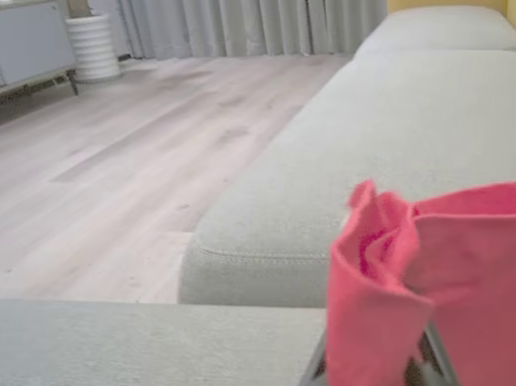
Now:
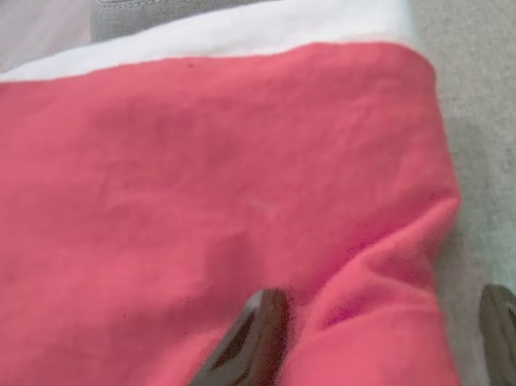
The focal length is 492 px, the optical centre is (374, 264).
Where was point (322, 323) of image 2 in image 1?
out of view
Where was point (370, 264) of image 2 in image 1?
out of view
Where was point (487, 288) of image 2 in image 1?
out of view
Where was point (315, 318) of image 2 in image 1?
out of view
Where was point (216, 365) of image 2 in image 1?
out of view
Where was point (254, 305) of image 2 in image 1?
out of view
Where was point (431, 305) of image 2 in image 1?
out of view
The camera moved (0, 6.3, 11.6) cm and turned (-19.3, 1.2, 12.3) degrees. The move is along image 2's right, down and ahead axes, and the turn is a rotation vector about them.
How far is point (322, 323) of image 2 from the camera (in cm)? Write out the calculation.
Same point in image 1: out of view, so can't triangulate
Depth ≈ 9.0 cm
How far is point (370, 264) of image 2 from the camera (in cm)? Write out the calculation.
Same point in image 1: out of view, so can't triangulate
Depth ≈ 9.2 cm
